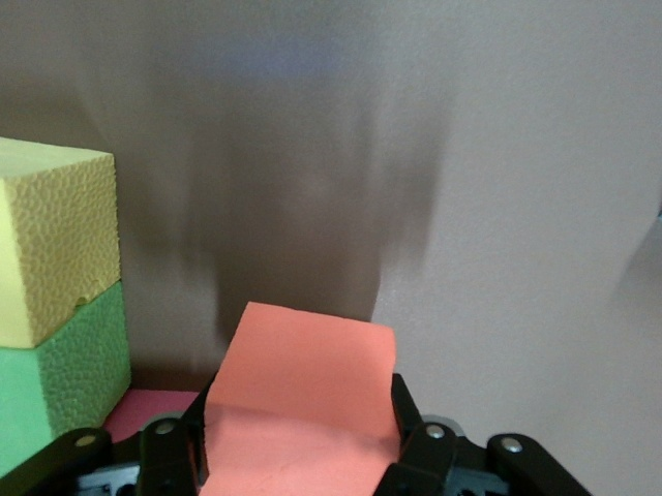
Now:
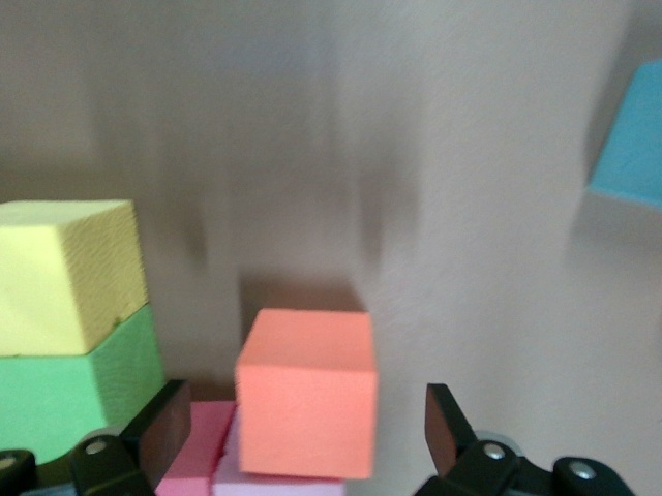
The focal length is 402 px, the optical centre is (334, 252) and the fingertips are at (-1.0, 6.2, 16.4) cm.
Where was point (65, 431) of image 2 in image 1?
[1, 436]
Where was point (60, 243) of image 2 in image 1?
[10, 201]
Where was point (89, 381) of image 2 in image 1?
[36, 382]
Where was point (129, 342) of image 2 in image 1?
[92, 329]
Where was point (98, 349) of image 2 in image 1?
[51, 341]
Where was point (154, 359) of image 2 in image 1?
[121, 346]
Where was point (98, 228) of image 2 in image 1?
[66, 186]
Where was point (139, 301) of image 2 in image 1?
[109, 278]
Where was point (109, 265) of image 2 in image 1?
[76, 233]
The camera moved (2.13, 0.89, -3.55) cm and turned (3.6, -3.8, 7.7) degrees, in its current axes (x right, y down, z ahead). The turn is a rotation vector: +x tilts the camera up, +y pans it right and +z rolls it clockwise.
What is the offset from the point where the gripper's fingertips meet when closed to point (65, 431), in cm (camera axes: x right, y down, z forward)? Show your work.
In image 1: (1, 436)
Lens distortion: small
Corrected for the turn = (1, 436) rotated by (-3.6, 3.8, -7.7) degrees = (62, 499)
Parallax in y = 499 - 431 = 68 px
Pixels from centre = 499 - 252 = 247 px
Depth = (focal length * move down - pixels from centre * move ahead) / parallax = (402 * 0.89 - 247 * (-3.55)) / 68 = (357.78 - (-876.85)) / 68 = 1234.63 / 68 = 18.2 cm
Right of the camera: about -12.3 cm
Down from the camera: about 8.2 cm
Offset = (right, down, depth) - fingertips = (-12.3, 8.2, 18.2) - (-1.0, 6.2, 16.4) = (-11.3, 2.0, 1.8) cm
If I closed now, would that point be between the fingertips? no
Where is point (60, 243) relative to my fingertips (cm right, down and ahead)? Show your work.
In image 1: (10, 201)
Lens distortion: small
Corrected for the turn = (10, 201) rotated by (-3.6, 3.8, -7.7) degrees = (51, 268)
Parallax in y = 268 - 243 = 25 px
Pixels from centre = 268 - 252 = 16 px
Depth = (focal length * move down - pixels from centre * move ahead) / parallax = (402 * 0.89 - 16 * (-3.55)) / 25 = (357.78 - (-56.8)) / 25 = 414.58 / 25 = 16.6 cm
Right of the camera = (x - centre x) * depth / focal length = (60 - 334) * 16.6 / 402 = -11.3 cm
Down from the camera = (y - centre y) * depth / focal length = (243 - 252) * 16.6 / 402 = -0.4 cm
Offset = (right, down, depth) - fingertips = (-11.3, -0.4, 16.6) - (-1.0, 6.2, 16.4) = (-10.3, -6.6, 0.2) cm
If I closed now, would that point be between the fingertips? no
